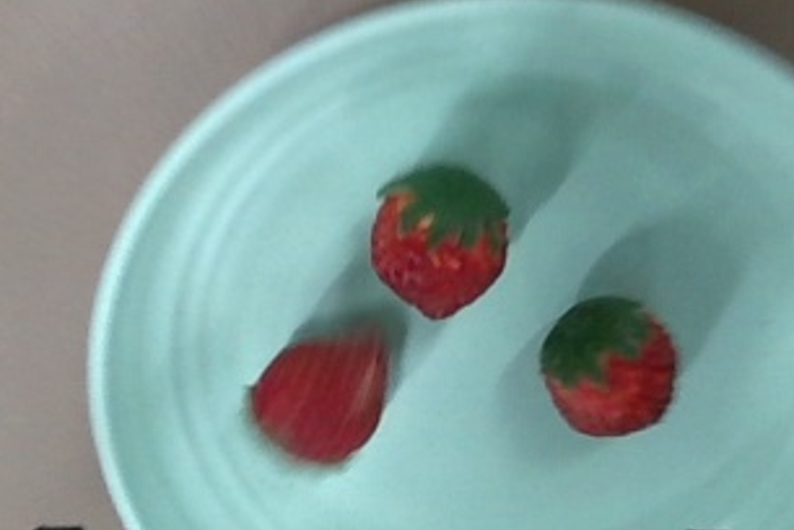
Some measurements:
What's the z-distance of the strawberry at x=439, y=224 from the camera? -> 21.5 cm.
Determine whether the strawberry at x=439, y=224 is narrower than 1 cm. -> Nope.
